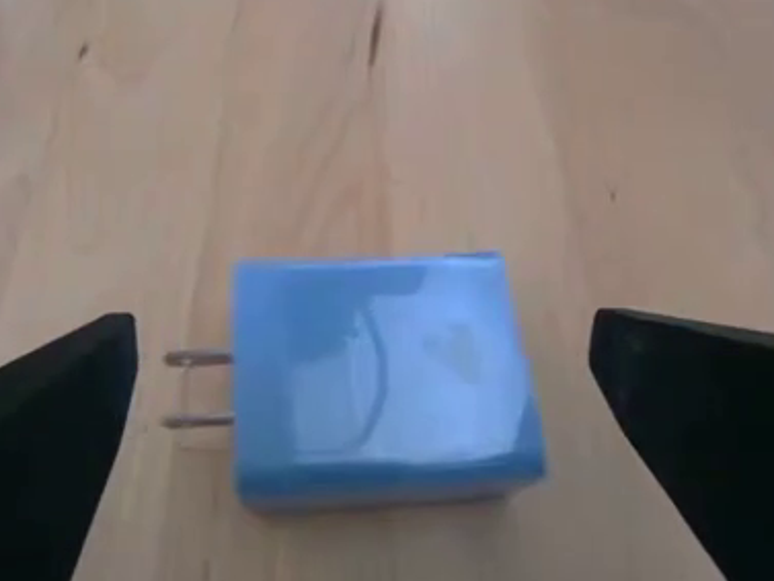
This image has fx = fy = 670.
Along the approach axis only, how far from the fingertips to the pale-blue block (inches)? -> 0.4 in
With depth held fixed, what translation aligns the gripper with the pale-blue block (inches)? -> Right 0.1 in, then down 0.5 in
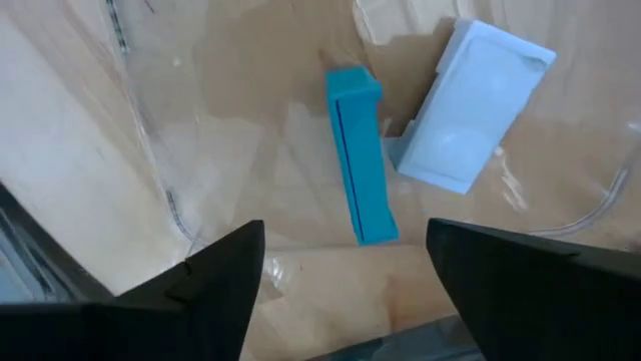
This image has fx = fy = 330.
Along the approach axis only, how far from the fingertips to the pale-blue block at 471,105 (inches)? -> 1.1 in
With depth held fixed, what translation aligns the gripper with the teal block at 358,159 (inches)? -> Right 0.1 in, then up 0.9 in
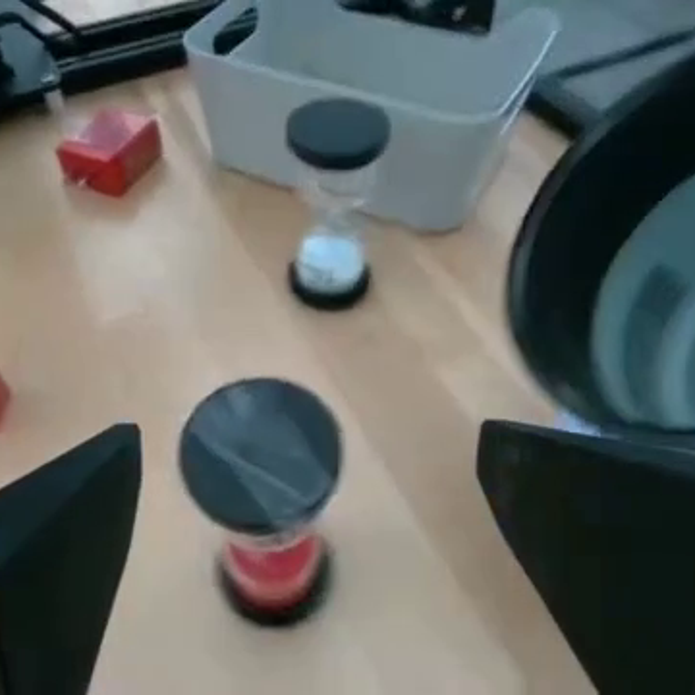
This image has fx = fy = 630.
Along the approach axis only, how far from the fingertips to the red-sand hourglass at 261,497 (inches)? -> 1.9 in
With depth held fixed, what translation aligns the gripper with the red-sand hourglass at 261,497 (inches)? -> Left 0.4 in, then down 1.6 in
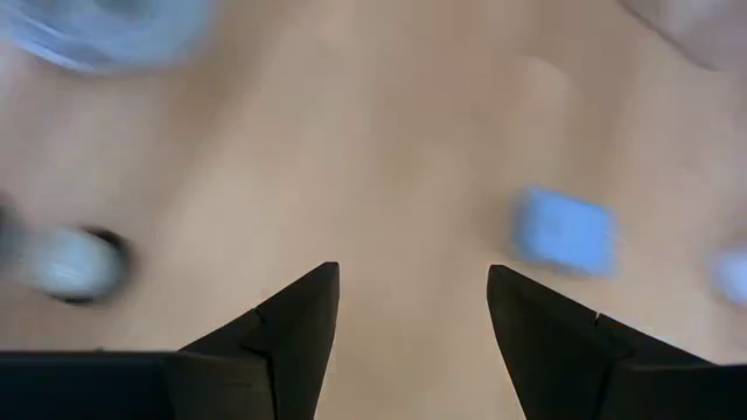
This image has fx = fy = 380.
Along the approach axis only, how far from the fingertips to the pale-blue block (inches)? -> 5.0 in
